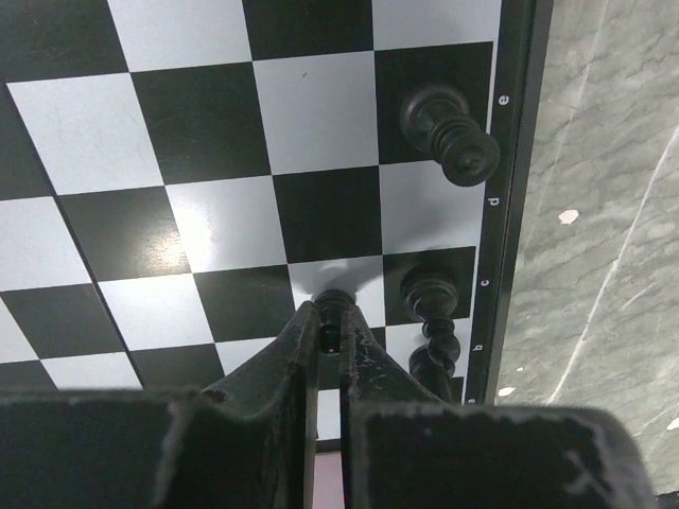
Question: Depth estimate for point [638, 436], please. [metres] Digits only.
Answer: 0.24

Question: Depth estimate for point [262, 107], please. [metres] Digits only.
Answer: 0.12

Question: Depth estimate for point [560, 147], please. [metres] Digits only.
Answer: 0.15

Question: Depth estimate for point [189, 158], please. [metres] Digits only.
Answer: 0.13

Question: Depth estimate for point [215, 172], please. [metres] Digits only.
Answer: 0.13

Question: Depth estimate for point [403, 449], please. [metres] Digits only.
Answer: 0.03

